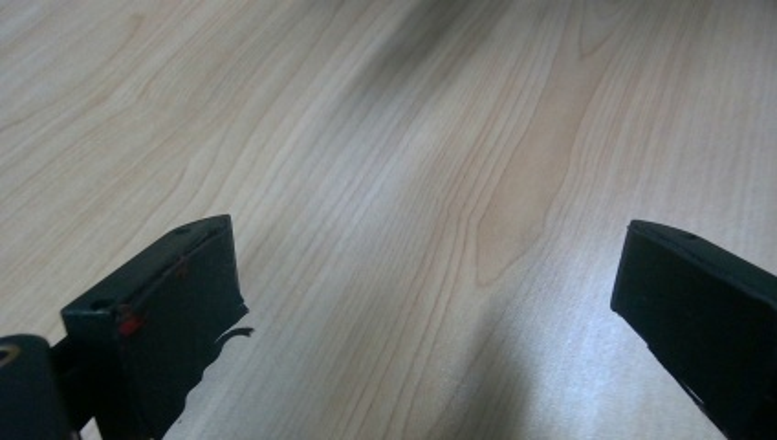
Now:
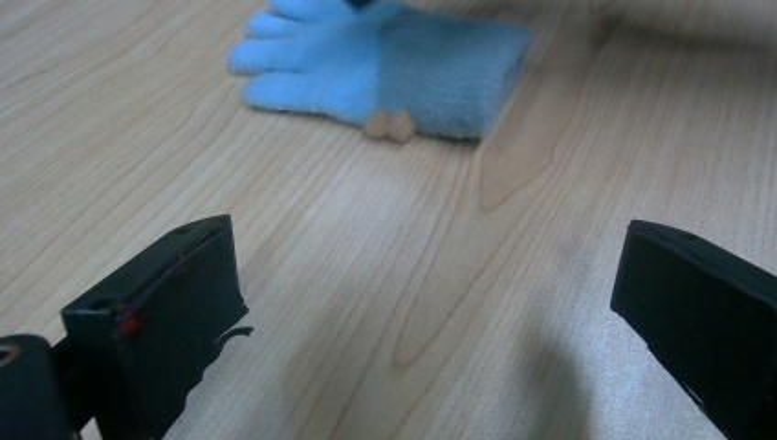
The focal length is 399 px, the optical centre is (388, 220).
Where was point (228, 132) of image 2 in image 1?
[222, 197]
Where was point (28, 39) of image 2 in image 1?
out of view
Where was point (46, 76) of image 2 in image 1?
[21, 128]
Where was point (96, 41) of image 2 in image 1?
[70, 84]
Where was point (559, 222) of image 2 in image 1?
[552, 296]
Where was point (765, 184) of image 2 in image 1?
[740, 251]
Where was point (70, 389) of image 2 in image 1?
on the gripper
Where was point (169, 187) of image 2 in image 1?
hidden
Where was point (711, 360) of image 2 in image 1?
on the gripper
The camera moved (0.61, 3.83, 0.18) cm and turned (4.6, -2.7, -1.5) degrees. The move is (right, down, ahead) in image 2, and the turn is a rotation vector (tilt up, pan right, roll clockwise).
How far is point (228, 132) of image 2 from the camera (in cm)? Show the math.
Match in image 1: (222, 197)
Lens distortion: small
Without the rotation = (222, 197) rotated by (-4.6, 2.7, 1.5) degrees = (244, 225)
Disparity in y = 225 - 132 = 93 px
Pixels from centre = 225 - 220 = 5 px
Depth = (focal length × move down - pixels from centre × move ahead) / disparity = (399 × 3.83 - 5 × 0.18) / 93 = (1528.17 - 0.9) / 93 = 1527.27 / 93 = 16.4 cm
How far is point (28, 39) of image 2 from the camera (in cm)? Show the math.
Match in image 1: out of view, so can't triangulate
Estimated depth ≈ 21.0 cm
